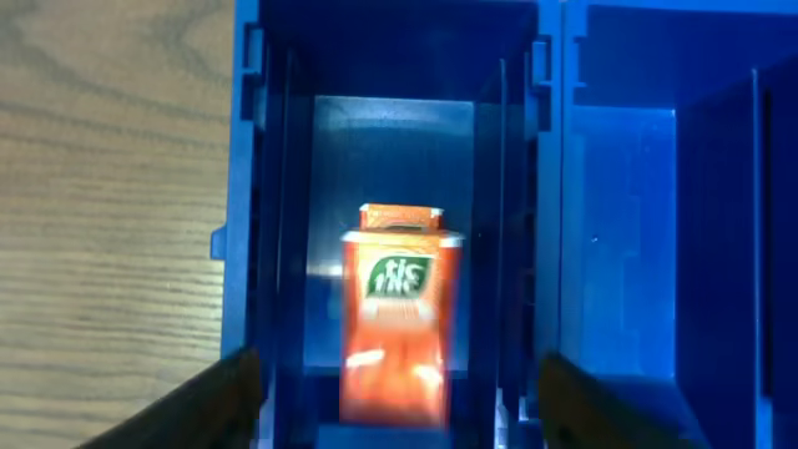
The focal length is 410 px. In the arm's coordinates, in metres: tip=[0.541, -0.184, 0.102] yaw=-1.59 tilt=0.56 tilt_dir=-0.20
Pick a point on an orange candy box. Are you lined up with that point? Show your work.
Orange candy box: pixel (398, 317)
Spot straight below the gripper: (383, 330)
Offset right in the picture ≈ 0.005 m
Offset up in the picture ≈ 0.006 m
Picture right, in the arm's axes = (cos(yaw), sin(yaw)) = (cos(-1.59), sin(-1.59)) = (-0.019, -1.000)
Picture up, in the arm's axes = (-sin(yaw), cos(yaw)) = (1.000, -0.019)
Move = offset right · picture right + offset up · picture up = 0.005 · (-0.019, -1.000) + 0.006 · (1.000, -0.019) = (0.006, -0.005) m
Goal = tip + move = (0.541, -0.184) + (0.006, -0.005) = (0.547, -0.189) m
Length of the move = √(0.006² + (-0.005)²) = 0.008 m
Lined up (within 0.02 m)? 0.008 < 0.02, so yes
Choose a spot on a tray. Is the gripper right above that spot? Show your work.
Tray: pixel (548, 187)
Spot straight below the gripper: (383, 330)
Offset right in the picture ≈ 0.048 m
Offset up in the picture ≈ 0.051 m
Picture right, in the arm's axes = (cos(yaw), sin(yaw)) = (cos(-1.59), sin(-1.59)) = (-0.019, -1.000)
Picture up, in the arm's axes = (-sin(yaw), cos(yaw)) = (1.000, -0.019)
Move = offset right · picture right + offset up · picture up = 0.048 · (-0.019, -1.000) + 0.051 · (1.000, -0.019) = (0.050, -0.049) m
Goal = tip + move = (0.541, -0.184) + (0.050, -0.049) = (0.591, -0.233) m
Length of the move = √(0.050² + (-0.049)²) = 0.070 m
Lined up (within 0.02 m)? 0.070 ≥ 0.02, so no
